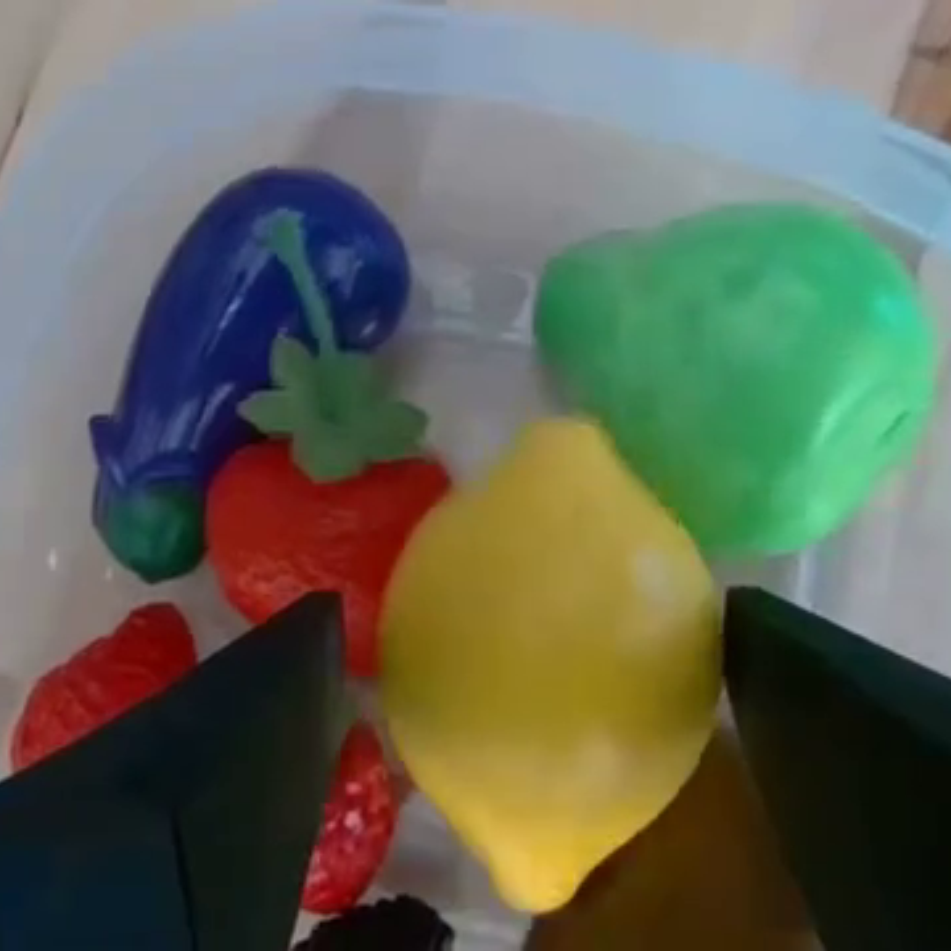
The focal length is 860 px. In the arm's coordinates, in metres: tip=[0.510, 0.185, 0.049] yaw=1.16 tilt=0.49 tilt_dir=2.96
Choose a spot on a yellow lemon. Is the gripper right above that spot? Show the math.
Yellow lemon: at (556, 659)
Where the gripper would land: (545, 627)
Error right in the picture ≈ 0.001 m
Error up in the picture ≈ -0.002 m
Picture right, in the arm's axes = (cos(yaw), sin(yaw)) = (cos(1.16), sin(1.16)) = (0.399, 0.917)
Picture up, in the arm's axes = (-sin(yaw), cos(yaw)) = (-0.917, 0.399)
Move = error right × picture right + error up × picture up = 0.001 × (0.399, 0.917) + (-0.002) × (-0.917, 0.399) = (0.002, 0.000) m
Goal = tip + move = (0.510, 0.185) + (0.002, 0.000) = (0.512, 0.185) m
Distance to move = √(0.002² + 0.000²) = 0.002 m
Lined up (within 0.02 m)? 0.002 < 0.02, so yes
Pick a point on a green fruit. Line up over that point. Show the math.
Green fruit: at (738, 357)
Where the gripper would land: (545, 627)
Error right in the picture ≈ 0.025 m
Error up in the picture ≈ 0.034 m
Picture right, in the arm's axes = (cos(yaw), sin(yaw)) = (cos(1.16), sin(1.16)) = (0.399, 0.917)
Picture up, in the arm's axes = (-sin(yaw), cos(yaw)) = (-0.917, 0.399)
Move = error right × picture right + error up × picture up = 0.025 × (0.399, 0.917) + 0.034 × (-0.917, 0.399) = (-0.021, 0.036) m
Goal = tip + move = (0.510, 0.185) + (-0.021, 0.036) = (0.489, 0.221) m
Distance to move = √((-0.021)² + 0.036²) = 0.042 m
Already lined up (within 0.02 m)? 0.042 ≥ 0.02, so no
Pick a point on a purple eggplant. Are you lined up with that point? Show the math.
Purple eggplant: at (236, 315)
Where the gripper would land: (545, 627)
Error right in the picture ≈ -0.044 m
Error up in the picture ≈ 0.043 m
Picture right, in the arm's axes = (cos(yaw), sin(yaw)) = (cos(1.16), sin(1.16)) = (0.399, 0.917)
Picture up, in the arm's axes = (-sin(yaw), cos(yaw)) = (-0.917, 0.399)
Move = error right × picture right + error up × picture up = -0.044 × (0.399, 0.917) + 0.043 × (-0.917, 0.399) = (-0.057, -0.023) m
Goal = tip + move = (0.510, 0.185) + (-0.057, -0.023) = (0.453, 0.162) m
Distance to move = √((-0.057)² + (-0.023)²) = 0.061 m
Lined up (within 0.02 m)? 0.061 ≥ 0.02, so no
